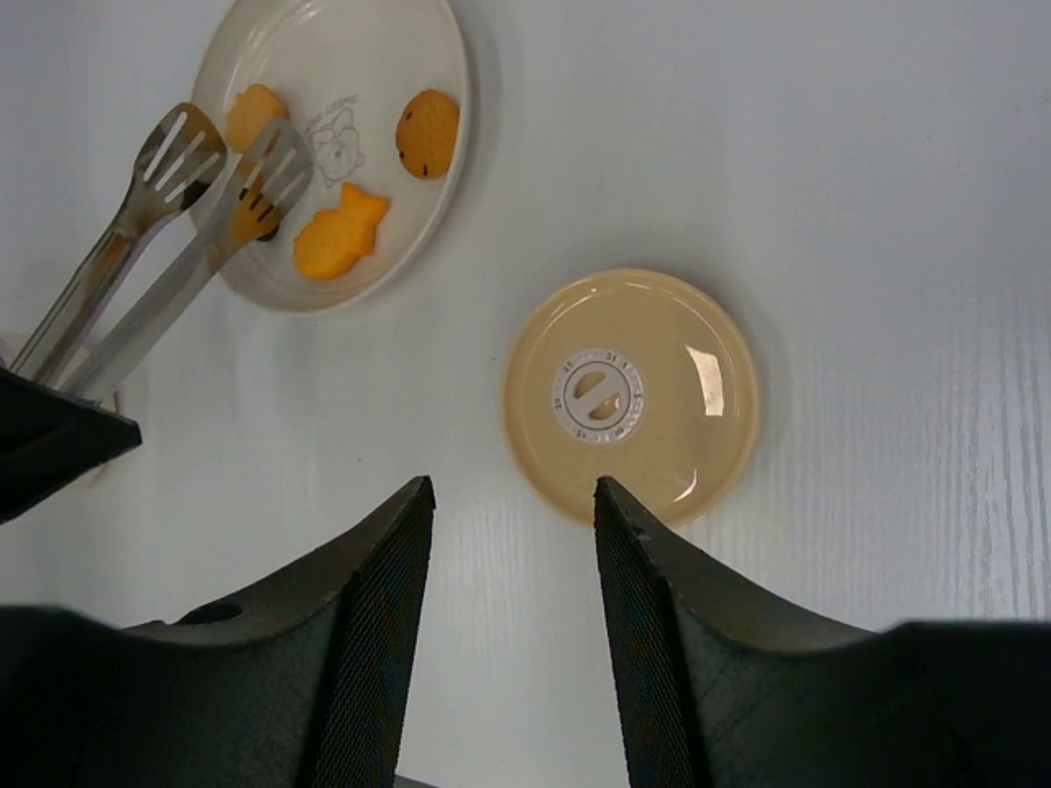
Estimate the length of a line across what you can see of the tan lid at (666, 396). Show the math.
True size ≈ 11.4 cm
Opposite edges: (503, 393), (757, 398)
Size in pixels = √((757 - 503)² + (398 - 393)²) = 254 px
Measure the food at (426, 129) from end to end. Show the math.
True size ≈ 4.3 cm
Opposite edges: (416, 177), (436, 90)
Size in pixels = √((436 - 416)² + (177 - 90)²) = 89 px
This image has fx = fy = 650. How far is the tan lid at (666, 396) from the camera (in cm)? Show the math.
Depth = focal length · true size / size in pixels = 650 · 11.4 / 254 = 29.2 cm
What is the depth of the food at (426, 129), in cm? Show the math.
Depth = focal length · true size / size in pixels = 650 · 4.3 / 89 = 31.4 cm
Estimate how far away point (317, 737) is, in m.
0.065
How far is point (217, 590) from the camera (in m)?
0.412
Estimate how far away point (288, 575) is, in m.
0.088
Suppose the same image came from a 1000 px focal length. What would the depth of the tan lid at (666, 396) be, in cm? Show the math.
Depth = focal length · true size / size in pixels = 1000 · 11.4 / 254 = 44.9 cm
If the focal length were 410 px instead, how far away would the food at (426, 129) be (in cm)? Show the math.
Depth = focal length · true size / size in pixels = 410 · 4.3 / 89 = 19.8 cm
